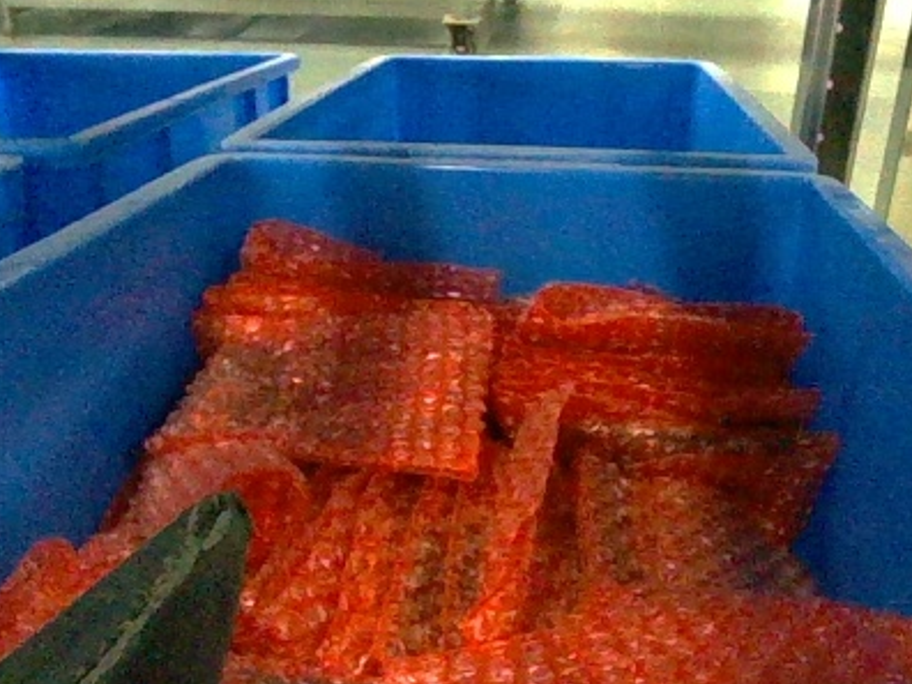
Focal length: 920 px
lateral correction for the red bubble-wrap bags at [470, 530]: Left.
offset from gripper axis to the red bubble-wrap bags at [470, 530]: 3 centimetres to the left; 16 centimetres down.
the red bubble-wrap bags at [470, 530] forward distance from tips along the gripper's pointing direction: 17 centimetres.
